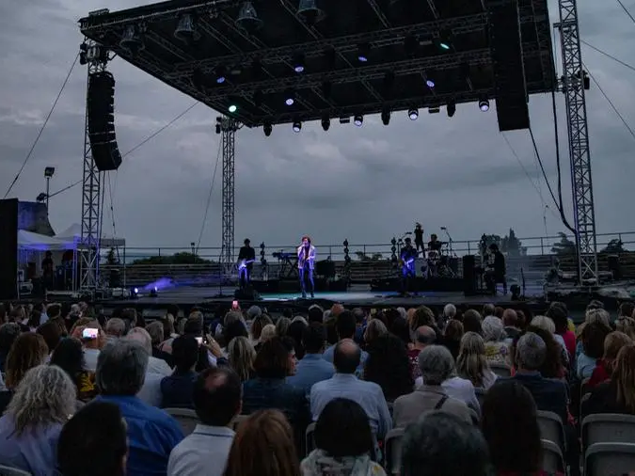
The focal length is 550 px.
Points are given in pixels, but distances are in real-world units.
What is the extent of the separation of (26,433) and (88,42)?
44.6 feet

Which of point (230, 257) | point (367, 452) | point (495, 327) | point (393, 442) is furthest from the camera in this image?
point (230, 257)

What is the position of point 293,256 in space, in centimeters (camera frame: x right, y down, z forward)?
(-81, 60, 1814)

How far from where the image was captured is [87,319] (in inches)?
228

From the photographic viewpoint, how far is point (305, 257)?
14.0 m

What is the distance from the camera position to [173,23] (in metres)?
13.8

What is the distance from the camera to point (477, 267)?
47.8 feet

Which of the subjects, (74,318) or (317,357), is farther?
(74,318)

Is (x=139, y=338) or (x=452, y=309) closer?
(x=139, y=338)

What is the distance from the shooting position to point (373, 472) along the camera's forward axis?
6.35ft

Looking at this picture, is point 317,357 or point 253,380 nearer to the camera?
point 253,380

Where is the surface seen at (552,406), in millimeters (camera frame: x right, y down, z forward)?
(1474, 1061, 3550)

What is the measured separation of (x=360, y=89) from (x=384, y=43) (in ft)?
11.8

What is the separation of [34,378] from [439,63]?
1441 cm

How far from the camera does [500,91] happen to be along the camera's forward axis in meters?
10.8

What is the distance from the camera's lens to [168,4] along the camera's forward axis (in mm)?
12914

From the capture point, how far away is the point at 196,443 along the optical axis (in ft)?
7.24

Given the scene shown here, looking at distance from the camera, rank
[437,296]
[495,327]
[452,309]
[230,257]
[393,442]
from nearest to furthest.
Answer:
[393,442]
[495,327]
[452,309]
[437,296]
[230,257]

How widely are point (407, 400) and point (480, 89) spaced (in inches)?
600

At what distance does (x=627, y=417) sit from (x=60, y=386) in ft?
9.41

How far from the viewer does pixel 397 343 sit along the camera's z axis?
12.7 ft

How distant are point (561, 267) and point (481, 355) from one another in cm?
1804

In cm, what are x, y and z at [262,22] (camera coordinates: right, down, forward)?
(-132, -520, 1331)
